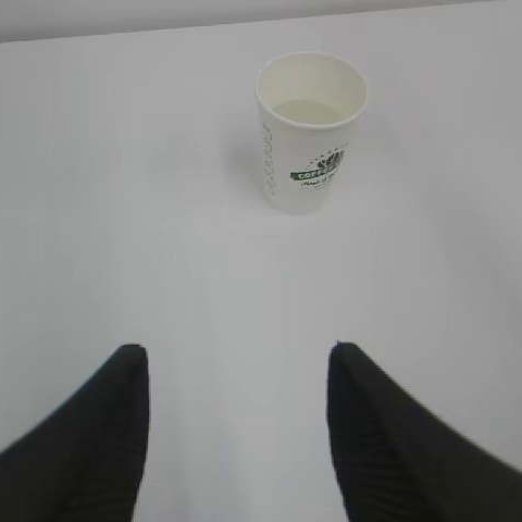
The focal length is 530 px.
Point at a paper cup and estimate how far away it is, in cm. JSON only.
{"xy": [309, 134], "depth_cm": 37.8}
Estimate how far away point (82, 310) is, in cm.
41.8
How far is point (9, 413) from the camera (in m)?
0.372
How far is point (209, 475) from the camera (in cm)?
34.7
